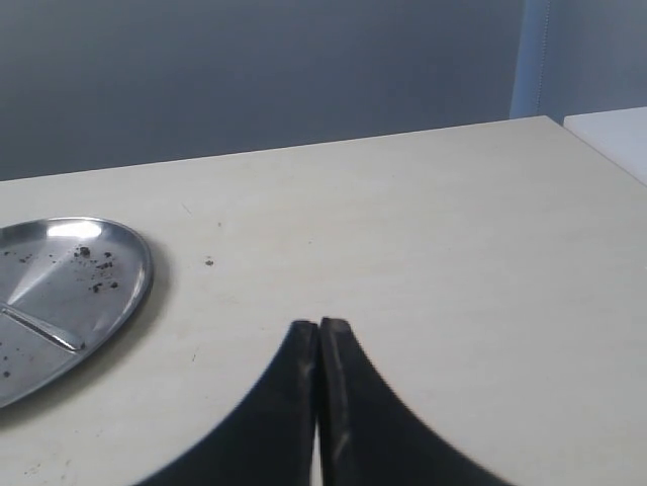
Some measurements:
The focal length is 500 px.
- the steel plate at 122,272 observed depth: 0.444 meters
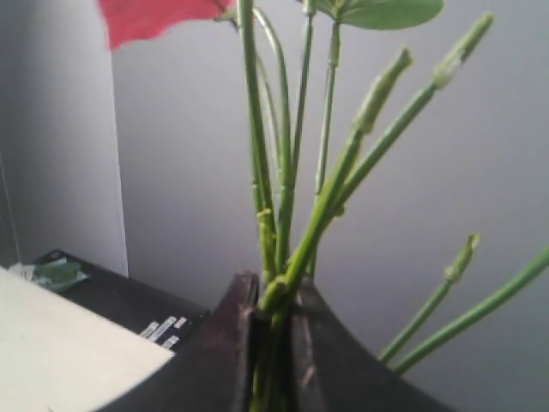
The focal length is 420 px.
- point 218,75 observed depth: 0.803 meters
